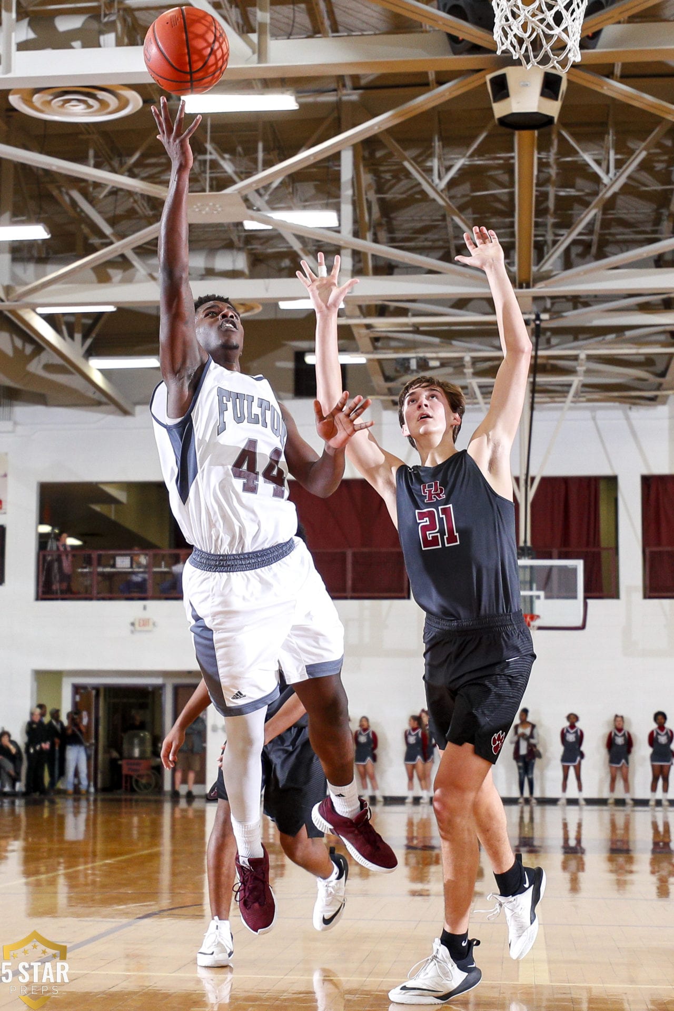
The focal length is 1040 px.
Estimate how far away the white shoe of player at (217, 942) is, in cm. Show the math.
Opposite edges: (214, 917), (214, 967)
Physical size ~ 23.2 cm
Apparent size = 967 - 917 = 50 px
Depth = focal length * physical size / apparent size = 1040 * 23.2 / 50 = 482.6 cm
